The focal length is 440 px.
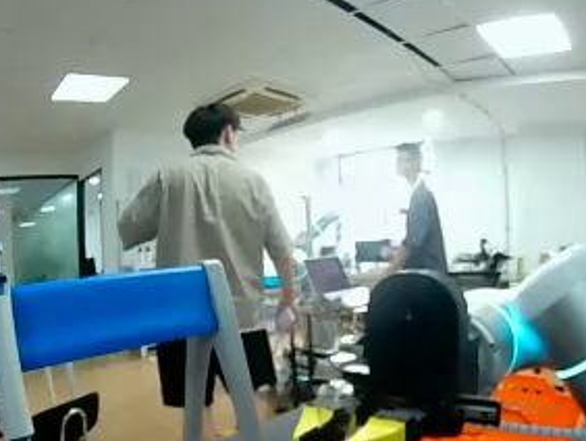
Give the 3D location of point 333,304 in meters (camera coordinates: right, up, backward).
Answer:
(0.202, -0.419, -2.166)

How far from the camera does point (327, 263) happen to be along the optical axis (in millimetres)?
2555

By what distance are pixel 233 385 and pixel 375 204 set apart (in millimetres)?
6027

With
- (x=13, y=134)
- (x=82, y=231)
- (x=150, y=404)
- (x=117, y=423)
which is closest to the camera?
(x=117, y=423)

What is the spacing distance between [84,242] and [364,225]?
4.00m

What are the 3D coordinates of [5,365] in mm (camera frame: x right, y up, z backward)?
(-205, -86, -251)

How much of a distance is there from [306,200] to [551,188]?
3.12m

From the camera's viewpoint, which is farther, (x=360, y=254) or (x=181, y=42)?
(x=360, y=254)

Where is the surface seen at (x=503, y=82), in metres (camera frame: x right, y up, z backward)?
(1.829, 1.349, -3.555)

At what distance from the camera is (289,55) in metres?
3.46

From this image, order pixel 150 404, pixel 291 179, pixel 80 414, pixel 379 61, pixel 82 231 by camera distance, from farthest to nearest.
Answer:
pixel 291 179
pixel 82 231
pixel 379 61
pixel 150 404
pixel 80 414

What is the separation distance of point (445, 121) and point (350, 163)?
6.602 feet

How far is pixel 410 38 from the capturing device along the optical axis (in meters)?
3.11

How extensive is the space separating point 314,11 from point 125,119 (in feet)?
8.88

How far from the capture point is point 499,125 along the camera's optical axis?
4.79 metres

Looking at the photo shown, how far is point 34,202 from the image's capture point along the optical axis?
525.0 cm

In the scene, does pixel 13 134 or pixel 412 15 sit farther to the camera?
pixel 13 134

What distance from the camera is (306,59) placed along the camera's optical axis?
139.12 inches

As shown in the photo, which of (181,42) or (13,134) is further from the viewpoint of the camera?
(13,134)

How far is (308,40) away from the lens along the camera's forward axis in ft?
10.53

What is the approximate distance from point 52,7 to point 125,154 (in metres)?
2.73

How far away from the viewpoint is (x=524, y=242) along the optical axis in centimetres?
475.4

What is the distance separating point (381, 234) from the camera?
6216 mm
